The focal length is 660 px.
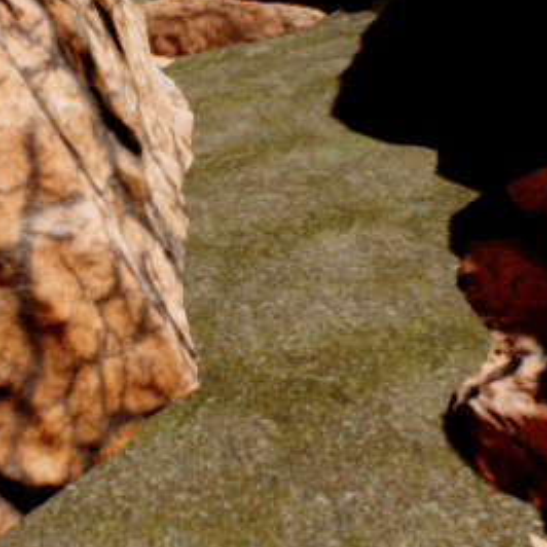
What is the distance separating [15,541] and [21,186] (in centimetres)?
367

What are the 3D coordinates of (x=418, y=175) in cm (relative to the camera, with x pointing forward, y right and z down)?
(1177, 239, -171)

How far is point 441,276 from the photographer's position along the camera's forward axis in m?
9.48

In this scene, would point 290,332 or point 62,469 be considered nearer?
point 62,469

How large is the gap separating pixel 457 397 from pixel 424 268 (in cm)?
257

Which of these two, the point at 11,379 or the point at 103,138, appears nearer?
the point at 11,379

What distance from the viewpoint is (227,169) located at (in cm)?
1243

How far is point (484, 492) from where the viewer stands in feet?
21.9

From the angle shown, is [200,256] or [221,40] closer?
[200,256]

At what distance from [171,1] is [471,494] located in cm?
1718

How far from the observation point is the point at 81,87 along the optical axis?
8360 mm

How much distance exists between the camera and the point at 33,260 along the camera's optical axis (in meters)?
6.80

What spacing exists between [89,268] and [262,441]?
2705 mm

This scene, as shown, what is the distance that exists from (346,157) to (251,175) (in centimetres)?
182

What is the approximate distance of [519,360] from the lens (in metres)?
7.71

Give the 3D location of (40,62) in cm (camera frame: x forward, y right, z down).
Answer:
(779, -294, -265)

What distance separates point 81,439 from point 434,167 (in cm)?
782

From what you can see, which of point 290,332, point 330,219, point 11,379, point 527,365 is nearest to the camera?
point 11,379

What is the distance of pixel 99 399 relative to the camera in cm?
708

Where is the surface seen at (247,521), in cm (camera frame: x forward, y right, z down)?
(643, -29, 236)

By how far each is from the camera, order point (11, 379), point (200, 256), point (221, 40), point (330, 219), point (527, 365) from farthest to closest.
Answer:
point (221, 40) > point (330, 219) > point (200, 256) > point (527, 365) > point (11, 379)

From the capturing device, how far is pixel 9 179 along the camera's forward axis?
267 inches

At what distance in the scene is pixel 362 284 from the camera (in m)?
9.32
